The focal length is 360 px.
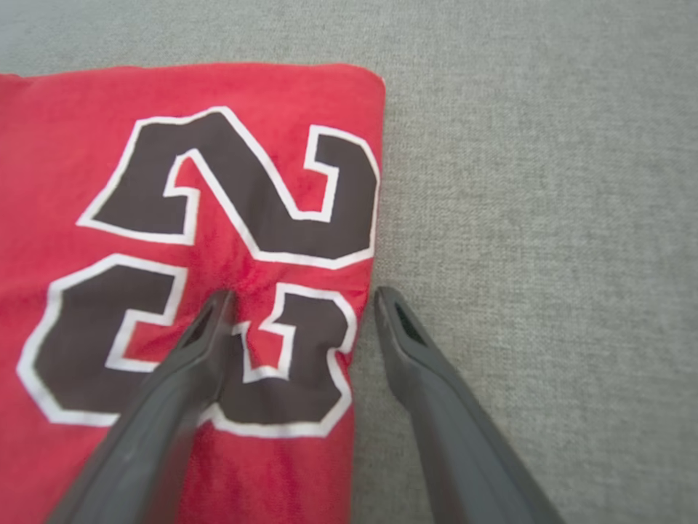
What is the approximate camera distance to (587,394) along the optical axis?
0.084 metres

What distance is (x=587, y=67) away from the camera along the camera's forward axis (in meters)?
0.134

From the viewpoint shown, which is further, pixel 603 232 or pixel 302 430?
pixel 603 232

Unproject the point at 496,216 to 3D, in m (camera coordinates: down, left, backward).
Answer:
(-0.013, -0.042, -0.108)

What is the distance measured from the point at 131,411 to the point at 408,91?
0.134 metres

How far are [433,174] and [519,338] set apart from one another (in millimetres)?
56

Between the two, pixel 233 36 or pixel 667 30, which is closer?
pixel 667 30

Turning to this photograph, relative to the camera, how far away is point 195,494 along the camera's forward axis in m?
0.071

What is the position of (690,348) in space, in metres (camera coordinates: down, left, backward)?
(0.020, -0.080, -0.086)

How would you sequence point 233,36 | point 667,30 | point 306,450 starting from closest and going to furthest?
point 306,450
point 667,30
point 233,36

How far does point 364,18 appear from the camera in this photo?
0.168m

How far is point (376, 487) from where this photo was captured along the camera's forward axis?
78 millimetres

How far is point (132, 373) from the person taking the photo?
0.078 m

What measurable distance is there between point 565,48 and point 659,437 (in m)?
0.134

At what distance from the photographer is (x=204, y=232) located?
0.096m

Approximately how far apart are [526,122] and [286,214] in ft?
0.278

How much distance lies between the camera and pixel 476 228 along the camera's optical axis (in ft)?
0.349

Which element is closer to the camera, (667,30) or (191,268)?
(191,268)

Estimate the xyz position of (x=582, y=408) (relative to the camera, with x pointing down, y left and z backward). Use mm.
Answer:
(34, -53, -82)

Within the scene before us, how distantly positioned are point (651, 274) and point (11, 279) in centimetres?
16.6

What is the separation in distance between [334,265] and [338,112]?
0.162 ft

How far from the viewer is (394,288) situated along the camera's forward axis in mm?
98

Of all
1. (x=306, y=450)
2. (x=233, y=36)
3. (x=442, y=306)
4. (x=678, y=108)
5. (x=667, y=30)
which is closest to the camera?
(x=306, y=450)
